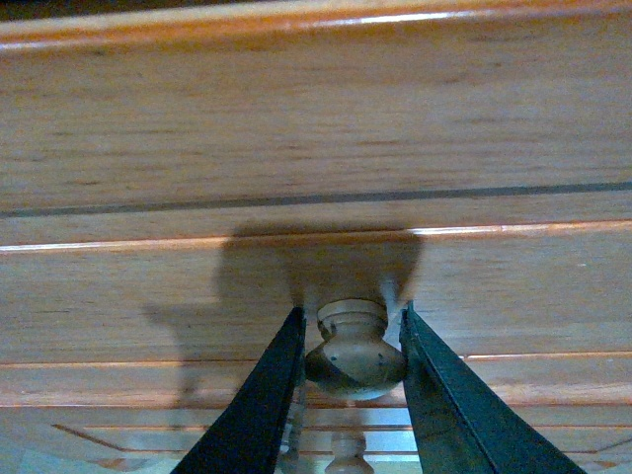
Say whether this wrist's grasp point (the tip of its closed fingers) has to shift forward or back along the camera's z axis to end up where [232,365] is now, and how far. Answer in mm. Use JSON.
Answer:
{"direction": "forward", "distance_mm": 31}

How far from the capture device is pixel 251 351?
120mm

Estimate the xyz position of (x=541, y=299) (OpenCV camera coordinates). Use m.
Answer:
(0.052, 0.013, 0.090)

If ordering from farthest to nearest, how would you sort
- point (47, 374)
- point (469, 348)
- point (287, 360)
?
point (47, 374) > point (469, 348) > point (287, 360)

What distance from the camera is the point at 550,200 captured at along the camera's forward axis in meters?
0.065

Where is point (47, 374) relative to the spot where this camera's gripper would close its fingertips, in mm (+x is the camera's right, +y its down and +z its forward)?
(-107, 27, 42)

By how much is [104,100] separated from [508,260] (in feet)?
0.245

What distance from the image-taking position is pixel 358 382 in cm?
8.5

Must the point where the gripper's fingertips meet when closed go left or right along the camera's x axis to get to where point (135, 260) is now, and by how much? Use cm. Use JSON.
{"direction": "left", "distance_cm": 4.5}

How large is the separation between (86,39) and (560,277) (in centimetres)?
9.2

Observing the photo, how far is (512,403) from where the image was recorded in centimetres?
16.1

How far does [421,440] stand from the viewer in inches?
3.26

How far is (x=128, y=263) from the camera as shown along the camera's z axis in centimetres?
8.0

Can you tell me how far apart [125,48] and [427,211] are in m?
0.050

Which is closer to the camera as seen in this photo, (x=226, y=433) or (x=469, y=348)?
(x=226, y=433)

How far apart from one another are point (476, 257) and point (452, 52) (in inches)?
1.66

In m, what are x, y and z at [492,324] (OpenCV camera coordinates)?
(0.046, 0.021, 0.102)

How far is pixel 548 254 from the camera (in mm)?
76

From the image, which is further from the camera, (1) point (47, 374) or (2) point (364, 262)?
(1) point (47, 374)

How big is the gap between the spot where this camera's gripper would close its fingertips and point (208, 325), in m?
0.037

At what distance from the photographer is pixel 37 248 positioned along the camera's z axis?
0.250 feet

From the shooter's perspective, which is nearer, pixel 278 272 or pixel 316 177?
pixel 316 177

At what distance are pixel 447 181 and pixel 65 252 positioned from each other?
0.237 ft

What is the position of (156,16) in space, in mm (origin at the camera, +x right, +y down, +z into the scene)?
(-19, -27, 46)

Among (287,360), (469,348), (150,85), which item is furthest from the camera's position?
(469,348)

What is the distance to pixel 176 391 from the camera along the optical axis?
15.7 centimetres

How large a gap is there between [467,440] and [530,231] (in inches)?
1.49
